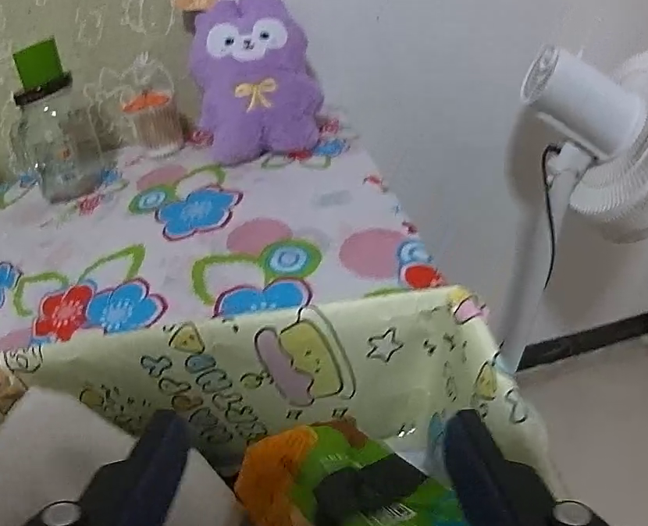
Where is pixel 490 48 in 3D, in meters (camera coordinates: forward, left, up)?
(0.627, -0.243, 0.317)

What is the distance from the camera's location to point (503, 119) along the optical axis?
697 mm

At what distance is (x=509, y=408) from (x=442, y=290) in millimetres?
55

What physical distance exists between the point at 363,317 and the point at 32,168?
0.48m

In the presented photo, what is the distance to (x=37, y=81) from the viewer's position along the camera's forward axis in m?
0.43

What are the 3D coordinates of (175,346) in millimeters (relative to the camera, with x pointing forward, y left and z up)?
(167, 54, -30)

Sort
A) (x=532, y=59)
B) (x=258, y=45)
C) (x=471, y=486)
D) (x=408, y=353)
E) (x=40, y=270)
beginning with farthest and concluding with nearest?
(x=532, y=59) > (x=258, y=45) > (x=40, y=270) > (x=408, y=353) > (x=471, y=486)

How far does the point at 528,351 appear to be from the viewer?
1.07 metres

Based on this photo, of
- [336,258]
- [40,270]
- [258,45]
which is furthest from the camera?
[258,45]

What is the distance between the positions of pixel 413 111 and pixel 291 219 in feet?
1.17

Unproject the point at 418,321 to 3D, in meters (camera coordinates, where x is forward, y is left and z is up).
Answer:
(0.174, -0.035, -0.021)

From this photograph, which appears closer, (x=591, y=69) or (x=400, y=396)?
(x=400, y=396)

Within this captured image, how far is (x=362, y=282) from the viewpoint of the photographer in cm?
33.3

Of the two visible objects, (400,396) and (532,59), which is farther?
(532,59)

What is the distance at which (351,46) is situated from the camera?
1.974 feet

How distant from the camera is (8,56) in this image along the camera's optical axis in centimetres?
50.7

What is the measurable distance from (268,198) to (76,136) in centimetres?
24.0

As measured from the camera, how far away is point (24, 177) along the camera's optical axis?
597mm

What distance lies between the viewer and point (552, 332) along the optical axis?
103.8 centimetres

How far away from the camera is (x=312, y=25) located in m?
0.58

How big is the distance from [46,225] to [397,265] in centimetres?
37.6

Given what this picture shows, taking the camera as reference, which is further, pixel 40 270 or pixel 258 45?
pixel 258 45

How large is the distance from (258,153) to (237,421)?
1.230 ft
